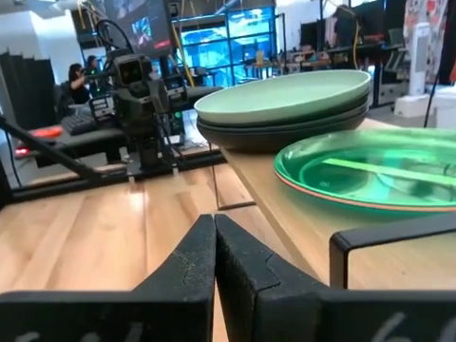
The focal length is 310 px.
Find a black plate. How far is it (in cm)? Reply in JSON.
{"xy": [266, 142], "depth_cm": 30.5}
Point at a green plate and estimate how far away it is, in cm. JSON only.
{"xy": [415, 170], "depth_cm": 22.6}
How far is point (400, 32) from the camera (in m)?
4.036
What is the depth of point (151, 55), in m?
1.182
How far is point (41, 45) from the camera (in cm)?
459.4
